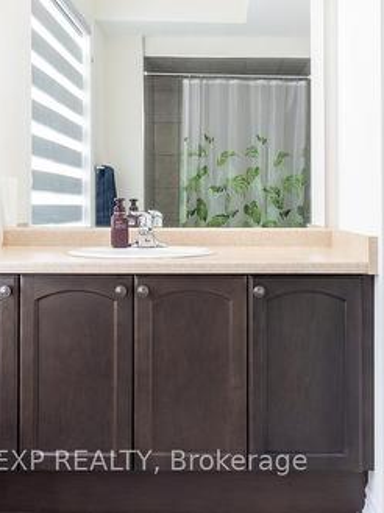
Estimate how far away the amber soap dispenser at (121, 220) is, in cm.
244.7
